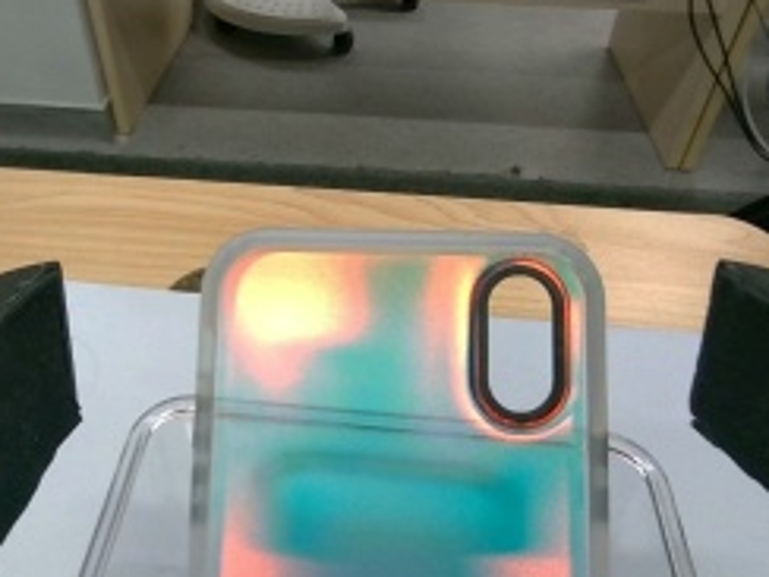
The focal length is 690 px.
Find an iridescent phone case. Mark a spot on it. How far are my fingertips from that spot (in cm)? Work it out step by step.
Where the fingertips would meet: at (376, 284), depth ≈ 11.2 cm
Iridescent phone case: at (398, 436), depth ≈ 12.9 cm
Ahead = object depth − fingertip depth = 12.9 − 11.2 = 1.7 cm
Right of the fingertips ≈ 0.5 cm
Down from the fingertips ≈ 3.0 cm
Total distance = √(ahead² + right² + down²) = √(1.7² + 0.5² + 3.0²) = 3.5 cm
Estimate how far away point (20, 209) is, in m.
0.333
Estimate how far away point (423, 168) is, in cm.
139.7
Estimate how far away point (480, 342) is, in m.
0.131
